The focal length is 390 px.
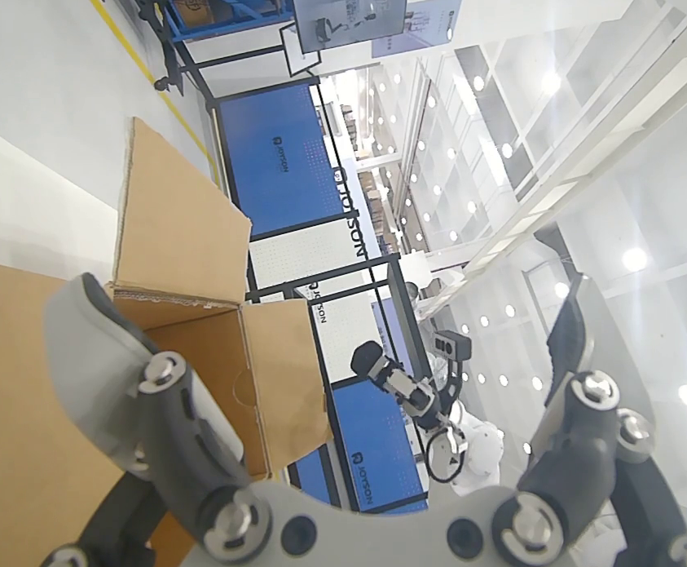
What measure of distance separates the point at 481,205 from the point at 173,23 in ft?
15.736

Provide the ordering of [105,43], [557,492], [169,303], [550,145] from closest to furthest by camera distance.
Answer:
[557,492]
[169,303]
[105,43]
[550,145]

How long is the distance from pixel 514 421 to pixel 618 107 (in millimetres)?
4931

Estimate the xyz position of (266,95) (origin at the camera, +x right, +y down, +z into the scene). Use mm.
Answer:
(-714, -1735, 3582)

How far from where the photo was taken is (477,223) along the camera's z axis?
6.154 metres

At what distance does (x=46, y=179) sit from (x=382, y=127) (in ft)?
19.115

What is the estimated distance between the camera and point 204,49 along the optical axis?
10.250ft

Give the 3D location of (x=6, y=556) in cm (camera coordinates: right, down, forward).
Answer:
(-17.7, 14.3, 20.9)

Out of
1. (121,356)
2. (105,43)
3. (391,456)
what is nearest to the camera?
(121,356)

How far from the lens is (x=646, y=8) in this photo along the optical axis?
11.662ft

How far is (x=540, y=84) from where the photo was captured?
4.759 metres

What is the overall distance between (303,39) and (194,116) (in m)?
1.067

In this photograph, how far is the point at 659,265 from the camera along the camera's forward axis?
4.305 metres

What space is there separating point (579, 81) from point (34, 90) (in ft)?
17.775

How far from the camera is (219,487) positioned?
7.2 cm

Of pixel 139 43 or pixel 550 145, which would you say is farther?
pixel 550 145

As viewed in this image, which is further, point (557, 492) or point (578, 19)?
point (578, 19)

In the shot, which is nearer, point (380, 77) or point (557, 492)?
point (557, 492)

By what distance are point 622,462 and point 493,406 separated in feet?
24.441

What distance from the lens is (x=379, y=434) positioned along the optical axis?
3071mm

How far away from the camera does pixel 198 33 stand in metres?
2.728

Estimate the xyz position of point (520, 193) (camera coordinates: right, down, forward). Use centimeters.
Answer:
(266.9, -135.1, 560.0)

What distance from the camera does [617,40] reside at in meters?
3.882
